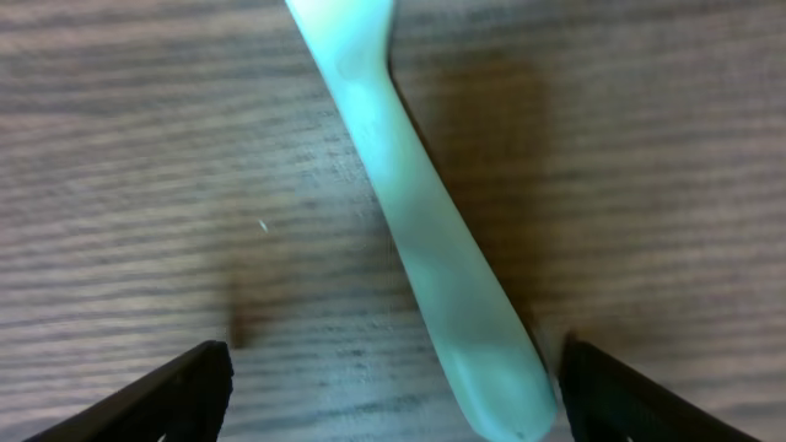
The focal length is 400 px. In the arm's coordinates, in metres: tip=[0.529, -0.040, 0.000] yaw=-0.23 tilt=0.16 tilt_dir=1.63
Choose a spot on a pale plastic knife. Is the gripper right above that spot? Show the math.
Pale plastic knife: pixel (498, 378)
Where the gripper would land: (389, 351)
Offset right in the image ≈ 0.025 m
Offset up in the image ≈ -0.003 m
Image right, in the arm's axes = (cos(yaw), sin(yaw)) = (cos(-0.23), sin(-0.23)) = (0.974, -0.228)
Image up, in the arm's axes = (-sin(yaw), cos(yaw)) = (0.228, 0.974)
Move = offset right × image right + offset up × image up = 0.025 × (0.974, -0.228) + (-0.003) × (0.228, 0.974) = (0.024, -0.009) m
Goal = tip + move = (0.529, -0.040) + (0.024, -0.009) = (0.553, -0.049) m
Distance to move = √(0.024² + (-0.009)²) = 0.026 m
Lined up (within 0.02 m)? 0.026 ≥ 0.02, so no
